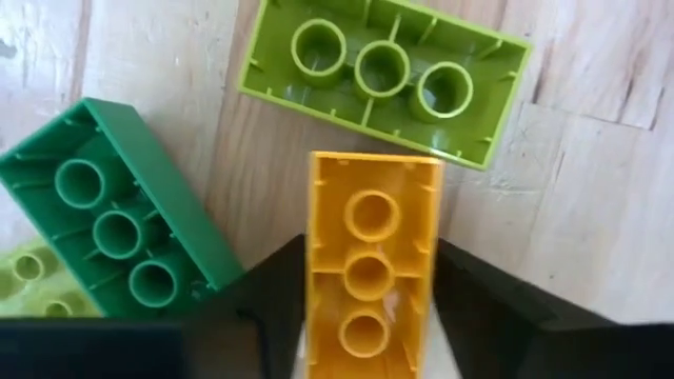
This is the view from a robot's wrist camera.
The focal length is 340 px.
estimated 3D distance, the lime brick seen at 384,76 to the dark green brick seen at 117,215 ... 8.4 cm
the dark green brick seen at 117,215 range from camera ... 9.0 cm
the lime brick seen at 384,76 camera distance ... 10.1 cm
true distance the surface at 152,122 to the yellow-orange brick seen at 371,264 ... 8.0 cm
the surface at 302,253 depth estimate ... 9.1 cm
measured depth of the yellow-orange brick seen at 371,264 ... 9.2 cm
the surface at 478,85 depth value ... 9.2 cm
